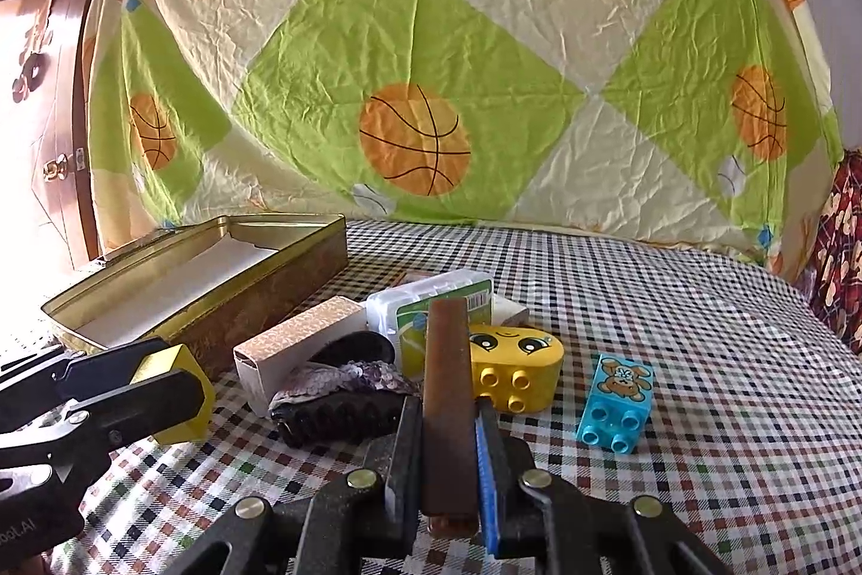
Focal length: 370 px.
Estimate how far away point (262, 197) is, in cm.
53.4
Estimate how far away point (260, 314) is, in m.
0.245
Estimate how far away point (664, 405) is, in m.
0.189
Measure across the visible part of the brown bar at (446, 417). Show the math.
True size: about 1.5 cm
Edges: (423, 417), (474, 417)
Size in the image = 474 - 423 = 51 px
